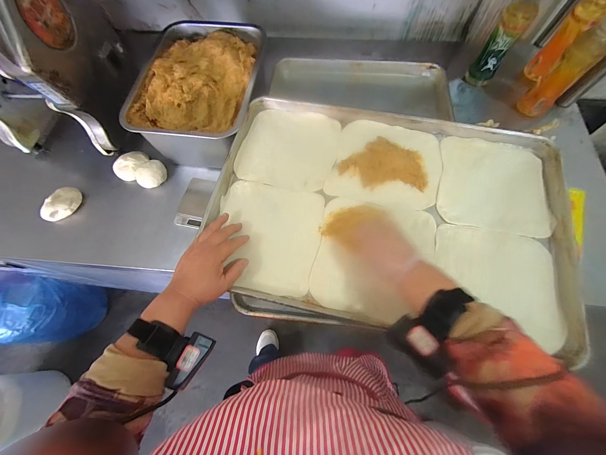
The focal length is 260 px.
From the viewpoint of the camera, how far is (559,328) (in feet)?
1.25

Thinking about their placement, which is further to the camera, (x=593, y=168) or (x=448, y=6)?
(x=448, y=6)

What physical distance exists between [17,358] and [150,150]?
1424 millimetres

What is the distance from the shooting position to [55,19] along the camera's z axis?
0.47 m

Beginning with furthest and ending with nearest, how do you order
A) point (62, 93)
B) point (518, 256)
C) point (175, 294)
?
point (62, 93)
point (518, 256)
point (175, 294)

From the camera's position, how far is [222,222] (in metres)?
0.43

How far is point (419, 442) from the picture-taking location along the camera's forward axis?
20.8 cm

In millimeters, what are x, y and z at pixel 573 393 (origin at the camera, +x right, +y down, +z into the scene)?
(233, 143, 219)

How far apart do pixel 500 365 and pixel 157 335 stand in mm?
387

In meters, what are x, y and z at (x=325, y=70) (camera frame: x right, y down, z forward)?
(0.056, -0.394, 0.640)

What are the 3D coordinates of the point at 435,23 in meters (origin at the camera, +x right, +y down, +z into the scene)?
(0.413, -0.635, 0.794)

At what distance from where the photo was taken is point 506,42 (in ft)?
2.05

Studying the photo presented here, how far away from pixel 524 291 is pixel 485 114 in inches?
22.41

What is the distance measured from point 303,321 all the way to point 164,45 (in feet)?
2.39

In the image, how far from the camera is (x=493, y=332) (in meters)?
0.26

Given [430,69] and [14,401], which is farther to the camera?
[14,401]

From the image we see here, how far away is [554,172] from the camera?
1.517ft

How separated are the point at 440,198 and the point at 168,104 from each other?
0.60 meters

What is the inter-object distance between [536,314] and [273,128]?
56.3 centimetres

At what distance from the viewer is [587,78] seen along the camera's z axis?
0.62 metres

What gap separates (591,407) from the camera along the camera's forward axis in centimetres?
20.9

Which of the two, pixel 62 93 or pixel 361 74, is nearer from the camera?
pixel 62 93

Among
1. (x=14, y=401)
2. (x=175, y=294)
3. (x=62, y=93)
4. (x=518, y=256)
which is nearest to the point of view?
(x=175, y=294)
